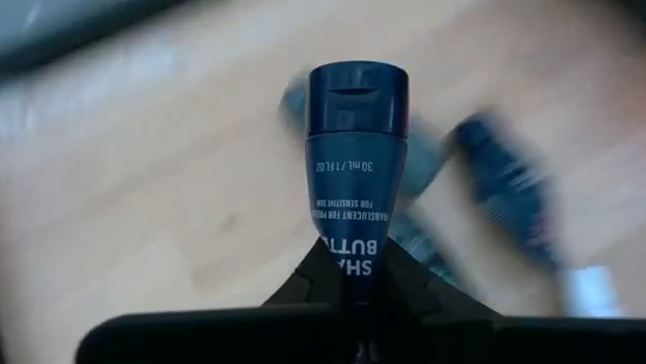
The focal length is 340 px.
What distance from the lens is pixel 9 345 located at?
196mm

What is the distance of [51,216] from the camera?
222mm

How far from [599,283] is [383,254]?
20.1 cm

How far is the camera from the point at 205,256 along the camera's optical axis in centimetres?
21.3

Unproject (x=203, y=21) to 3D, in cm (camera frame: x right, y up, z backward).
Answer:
(-9.8, 13.2, -27.5)

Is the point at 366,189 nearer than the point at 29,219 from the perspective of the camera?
Yes

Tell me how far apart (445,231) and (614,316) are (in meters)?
0.105

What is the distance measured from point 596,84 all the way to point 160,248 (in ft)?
1.100

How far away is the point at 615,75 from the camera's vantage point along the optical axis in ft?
0.833

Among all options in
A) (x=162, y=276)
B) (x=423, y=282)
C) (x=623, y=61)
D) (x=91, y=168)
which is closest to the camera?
(x=423, y=282)

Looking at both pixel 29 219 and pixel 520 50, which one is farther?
pixel 520 50

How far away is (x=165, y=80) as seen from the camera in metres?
0.257

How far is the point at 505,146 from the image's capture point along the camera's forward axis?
0.689ft

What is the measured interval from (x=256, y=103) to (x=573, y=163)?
0.229 m

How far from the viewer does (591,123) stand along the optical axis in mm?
241

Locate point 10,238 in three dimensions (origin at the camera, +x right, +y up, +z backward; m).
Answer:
(-0.204, -0.037, -0.218)

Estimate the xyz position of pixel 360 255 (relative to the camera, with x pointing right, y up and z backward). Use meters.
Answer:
(0.009, -0.018, -0.081)

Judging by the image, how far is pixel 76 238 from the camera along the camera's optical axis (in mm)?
217

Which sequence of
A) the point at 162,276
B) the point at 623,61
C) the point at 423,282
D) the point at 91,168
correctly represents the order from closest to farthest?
the point at 423,282 → the point at 162,276 → the point at 91,168 → the point at 623,61

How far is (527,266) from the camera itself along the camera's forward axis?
205 millimetres

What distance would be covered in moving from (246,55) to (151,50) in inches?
2.98

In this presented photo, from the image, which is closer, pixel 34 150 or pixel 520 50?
pixel 34 150

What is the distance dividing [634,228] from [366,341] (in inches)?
9.16
